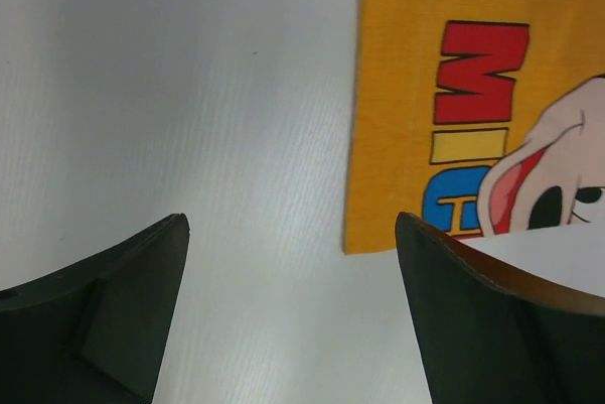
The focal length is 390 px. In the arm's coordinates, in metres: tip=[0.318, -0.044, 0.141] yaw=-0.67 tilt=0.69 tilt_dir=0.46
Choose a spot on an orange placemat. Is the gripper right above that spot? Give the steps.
Orange placemat: pixel (482, 30)
Spot straight below the gripper: (231, 157)
Gap right in the picture ~ 0.189 m
Gap up in the picture ~ 0.083 m
Picture right, in the arm's axes = (cos(yaw), sin(yaw)) = (cos(-0.67), sin(-0.67)) = (0.784, -0.621)
Picture up, in the arm's axes = (-sin(yaw), cos(yaw)) = (0.621, 0.784)
Move = gap right * picture right + gap up * picture up = 0.189 * (0.784, -0.621) + 0.083 * (0.621, 0.784) = (0.200, -0.052) m
Goal = tip + move = (0.318, -0.044) + (0.200, -0.052) = (0.518, -0.096) m
Distance to move = sqrt(0.200**2 + (-0.052)**2) = 0.207 m
Lined up (within 0.02 m)? 0.207 >= 0.02, so no
